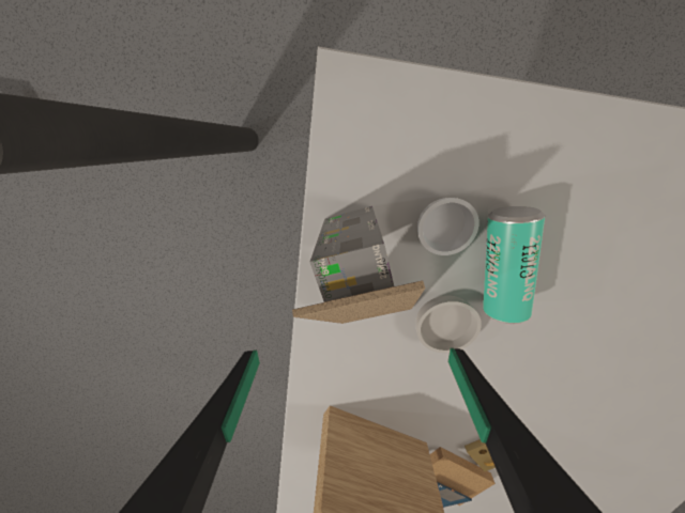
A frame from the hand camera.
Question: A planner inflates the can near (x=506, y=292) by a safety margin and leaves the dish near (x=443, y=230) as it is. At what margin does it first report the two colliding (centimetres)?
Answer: 1.1

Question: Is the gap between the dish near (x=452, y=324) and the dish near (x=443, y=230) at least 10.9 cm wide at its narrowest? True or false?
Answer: False

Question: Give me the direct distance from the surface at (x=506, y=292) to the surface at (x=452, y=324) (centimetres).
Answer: 9.7

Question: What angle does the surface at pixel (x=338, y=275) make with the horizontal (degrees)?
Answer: 0

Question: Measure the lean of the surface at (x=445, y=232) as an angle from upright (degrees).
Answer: 90

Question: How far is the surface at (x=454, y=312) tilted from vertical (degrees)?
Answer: 90

